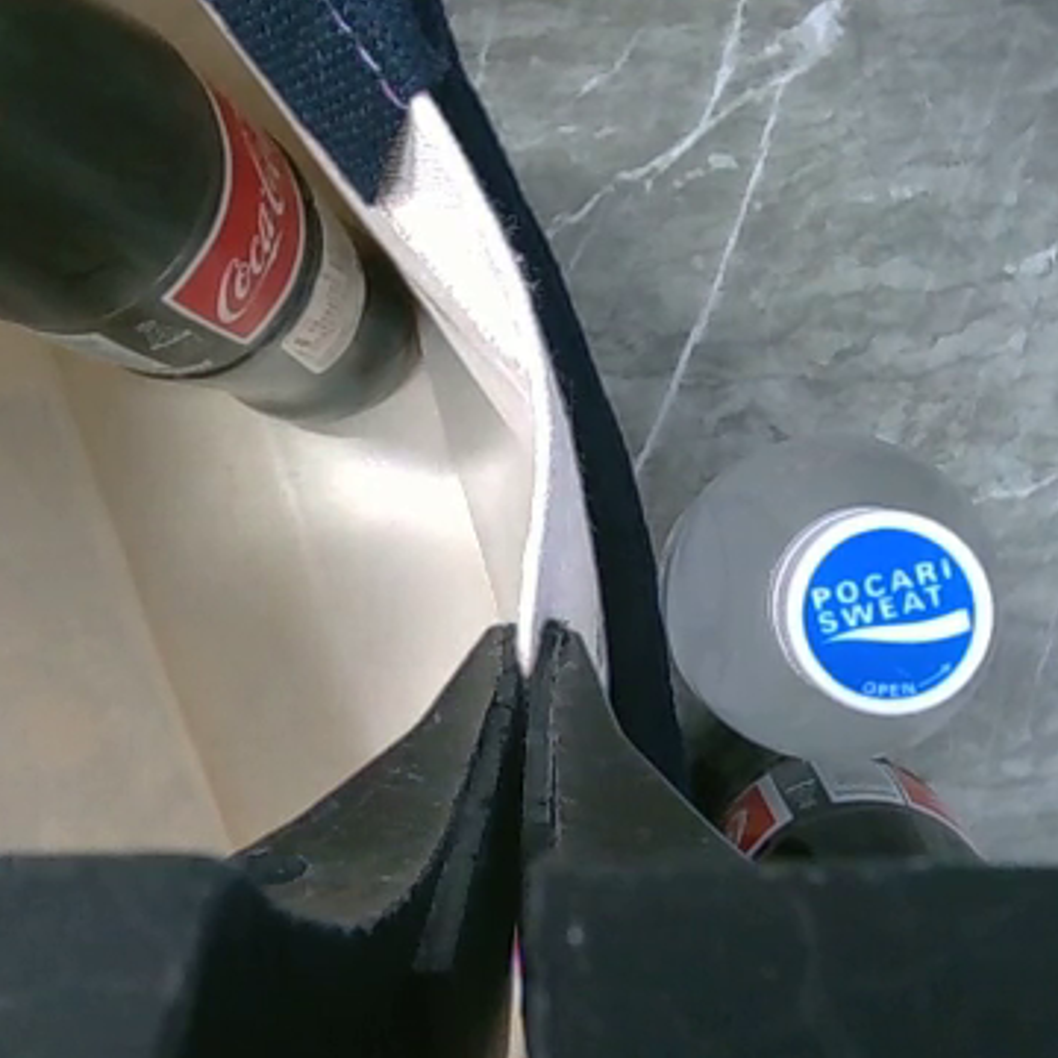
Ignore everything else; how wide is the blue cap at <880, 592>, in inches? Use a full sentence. The width across the blue cap at <880, 592> works out to 1.2 inches.
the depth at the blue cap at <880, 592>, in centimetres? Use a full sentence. From the lens, the blue cap at <880, 592> is about 16.5 centimetres away.
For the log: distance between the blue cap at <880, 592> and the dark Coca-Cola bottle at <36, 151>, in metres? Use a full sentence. The vector from the blue cap at <880, 592> to the dark Coca-Cola bottle at <36, 151> has a length of 0.141 metres.
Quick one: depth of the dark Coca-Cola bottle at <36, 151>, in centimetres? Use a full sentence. From the viewpoint of this photo, the dark Coca-Cola bottle at <36, 151> is 17.2 centimetres away.
